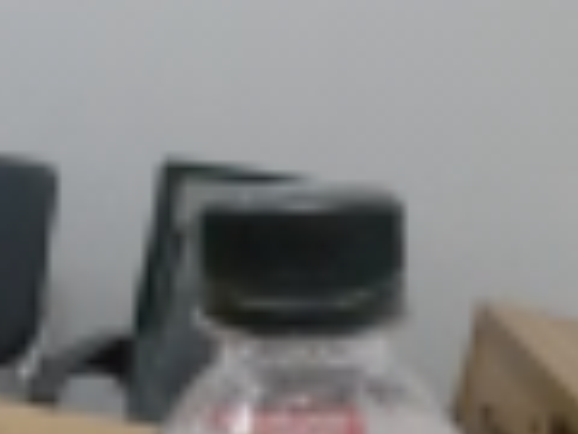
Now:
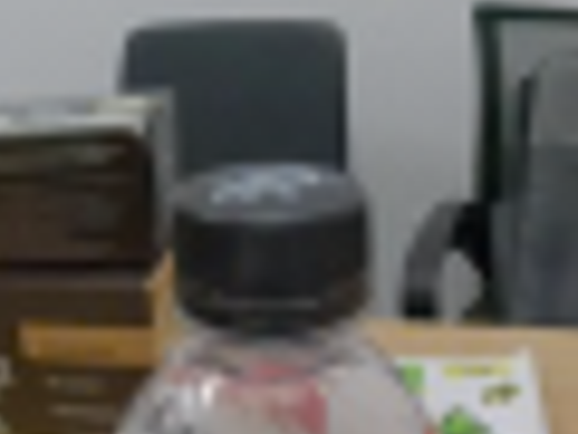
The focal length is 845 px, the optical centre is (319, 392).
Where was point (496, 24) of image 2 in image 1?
[179, 178]
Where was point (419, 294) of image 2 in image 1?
[43, 395]
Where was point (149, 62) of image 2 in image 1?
out of view
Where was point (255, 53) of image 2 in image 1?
out of view
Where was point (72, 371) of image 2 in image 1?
out of view
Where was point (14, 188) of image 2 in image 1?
out of view
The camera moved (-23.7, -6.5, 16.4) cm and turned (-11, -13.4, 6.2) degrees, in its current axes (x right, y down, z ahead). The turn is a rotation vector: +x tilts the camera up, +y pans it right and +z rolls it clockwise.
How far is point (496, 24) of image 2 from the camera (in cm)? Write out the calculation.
In image 1: (179, 178)
Lens distortion: too large to triangulate
Estimated depth ≈ 114.9 cm
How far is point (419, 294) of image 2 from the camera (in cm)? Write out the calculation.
In image 1: (43, 395)
Lens distortion: too large to triangulate
Estimated depth ≈ 98.6 cm
